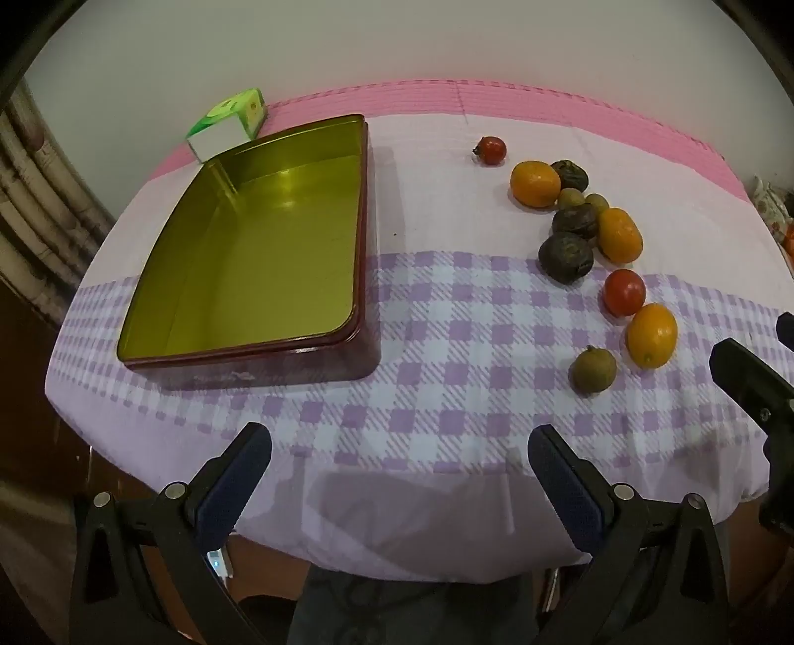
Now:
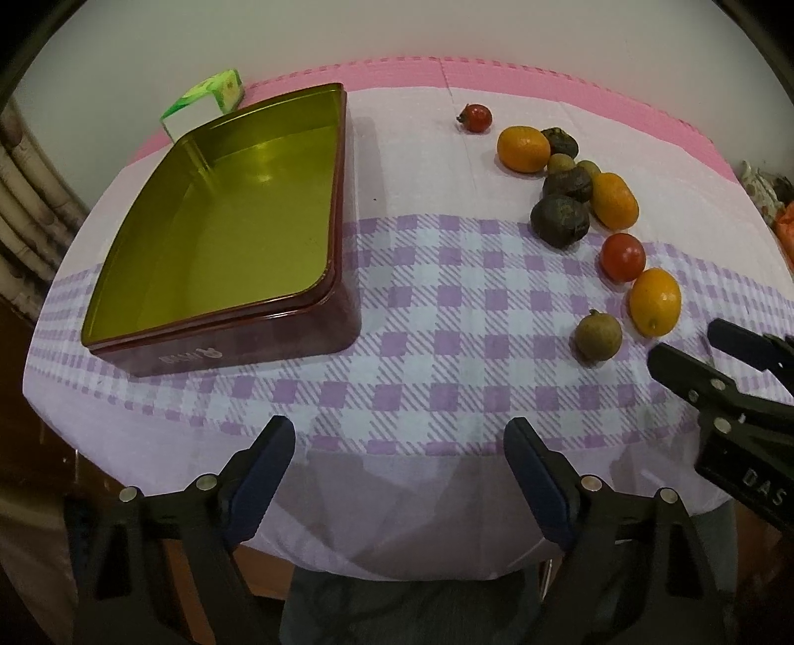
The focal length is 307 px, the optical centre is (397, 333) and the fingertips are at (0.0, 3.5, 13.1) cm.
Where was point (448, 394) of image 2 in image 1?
[456, 420]
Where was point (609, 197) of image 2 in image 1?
[613, 234]
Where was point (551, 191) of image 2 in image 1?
[558, 229]
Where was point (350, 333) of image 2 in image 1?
[370, 362]
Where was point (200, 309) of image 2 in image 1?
[232, 336]
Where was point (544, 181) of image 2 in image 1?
[554, 216]
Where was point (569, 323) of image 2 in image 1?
[569, 356]
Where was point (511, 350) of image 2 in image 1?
[513, 381]
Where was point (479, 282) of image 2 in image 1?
[488, 317]
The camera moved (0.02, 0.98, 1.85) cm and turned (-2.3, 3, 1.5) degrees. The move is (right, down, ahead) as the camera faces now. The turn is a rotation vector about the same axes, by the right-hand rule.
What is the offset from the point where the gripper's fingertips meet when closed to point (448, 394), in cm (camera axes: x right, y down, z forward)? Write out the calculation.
In image 1: (456, 420)
Lens distortion: too large to triangulate
Depth ≈ 13.6 cm
Right of the camera = (x − centre x) × depth ÷ focal length = (448 − 397) × 13.6 ÷ 307 = 2.3 cm
Down from the camera = (y − centre y) × depth ÷ focal length = (394 − 333) × 13.6 ÷ 307 = 2.7 cm
Offset = (right, down, depth) − fingertips = (2.3, 2.7, 13.6) − (0.0, 3.5, 13.1) = (2.3, -0.8, 0.5) cm
Would the fingertips close on that exact spot? maybe
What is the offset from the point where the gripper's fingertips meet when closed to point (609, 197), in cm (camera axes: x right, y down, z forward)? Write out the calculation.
In image 1: (613, 234)
Lens distortion: too large to triangulate
Depth ≈ 15.5 cm
Right of the camera ≈ 14.3 cm
Down from the camera ≈ -9.2 cm
Offset = (right, down, depth) − fingertips = (14.3, -9.2, 15.5) − (0.0, 3.5, 13.1) = (14.3, -12.7, 2.4) cm
Would the fingertips close on that exact spot? no
